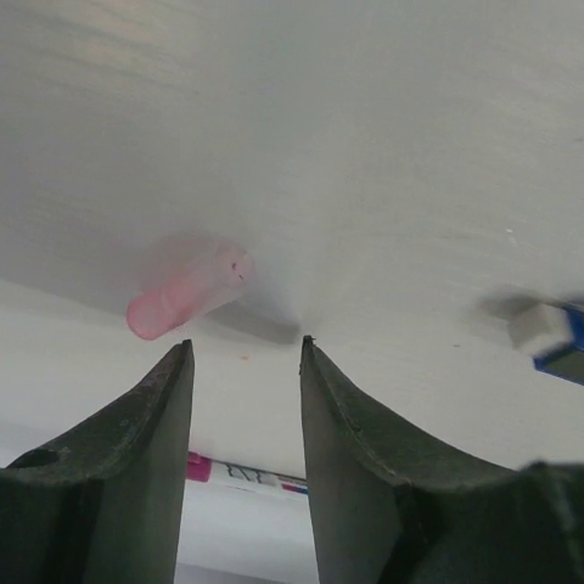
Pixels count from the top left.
<question>Measured only along the gripper's pointing direction, how far away from the fingertips is the pink cap seen at (189, 293)? (in millimeters)</question>
<answer>about 5 mm</answer>
<question>How far sideways must you move the gripper to be aligned with the pink cap seen at (189, 293)? (in millimeters)</question>
<answer>left: 15 mm</answer>
